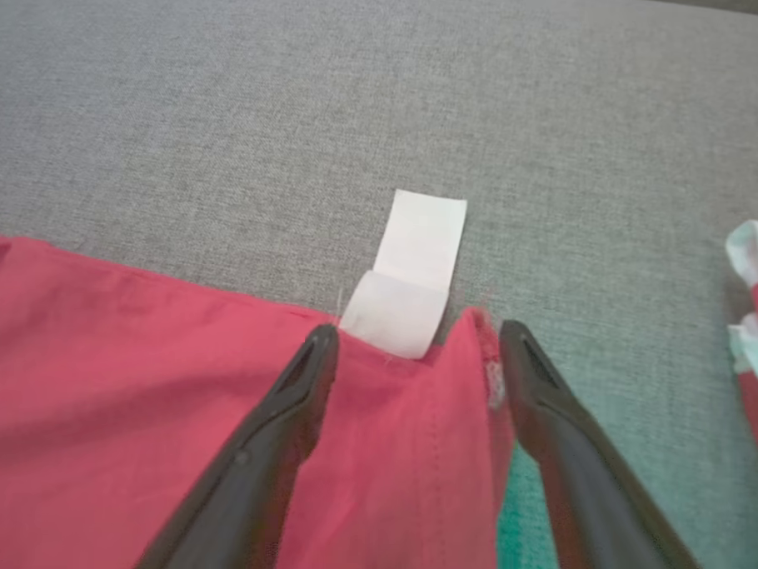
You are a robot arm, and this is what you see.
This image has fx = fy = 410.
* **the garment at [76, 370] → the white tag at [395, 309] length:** 10 centimetres
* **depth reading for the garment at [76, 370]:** 12 centimetres
